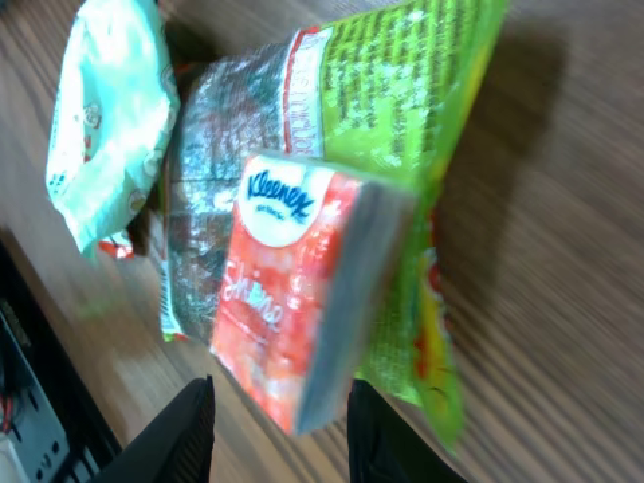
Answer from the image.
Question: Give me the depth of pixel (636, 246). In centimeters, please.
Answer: 13.5

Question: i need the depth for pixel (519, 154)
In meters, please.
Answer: 0.148

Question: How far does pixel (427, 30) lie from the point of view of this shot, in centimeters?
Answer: 13.1

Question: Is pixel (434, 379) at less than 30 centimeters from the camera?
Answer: Yep.

